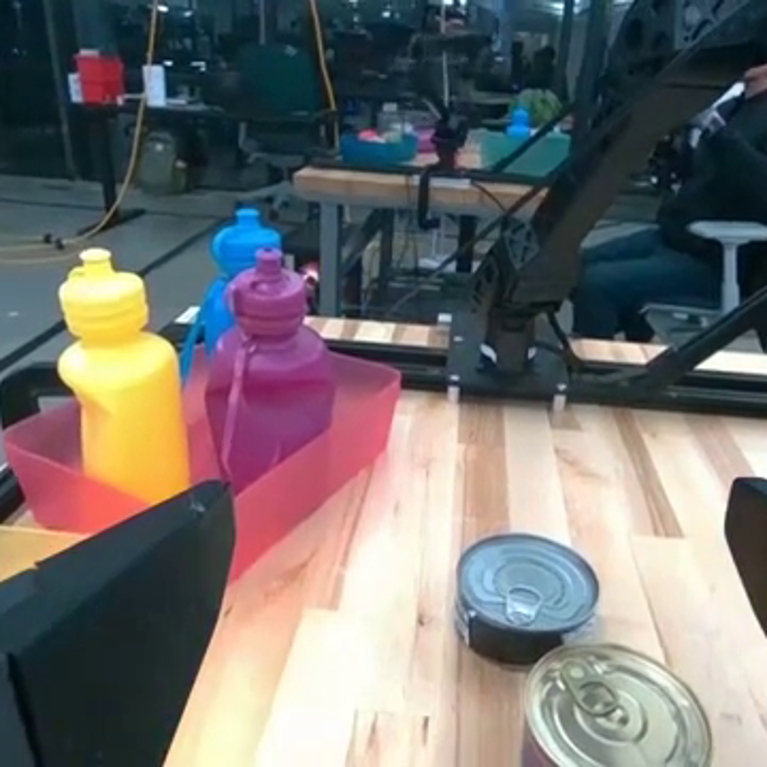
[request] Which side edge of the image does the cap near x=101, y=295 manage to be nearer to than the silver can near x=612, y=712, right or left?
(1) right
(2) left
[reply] (2)
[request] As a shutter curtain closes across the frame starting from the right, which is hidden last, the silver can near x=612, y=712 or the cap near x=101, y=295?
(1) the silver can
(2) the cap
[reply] (2)
